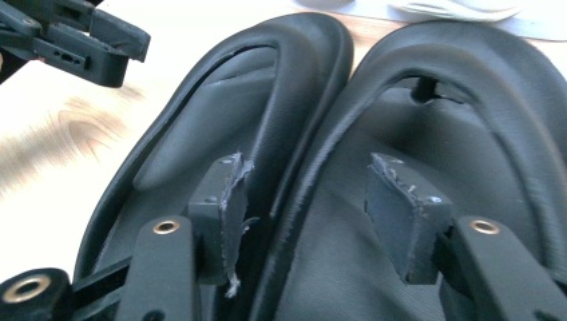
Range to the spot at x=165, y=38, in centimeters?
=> 29.6 centimeters
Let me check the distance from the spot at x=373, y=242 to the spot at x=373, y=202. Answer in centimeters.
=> 3.5 centimeters
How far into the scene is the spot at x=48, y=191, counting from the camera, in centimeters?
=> 22.7 centimeters
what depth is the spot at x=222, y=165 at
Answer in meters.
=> 0.094 meters
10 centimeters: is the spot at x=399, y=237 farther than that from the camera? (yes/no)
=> No
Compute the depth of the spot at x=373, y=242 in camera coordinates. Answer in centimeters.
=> 12.5 centimeters
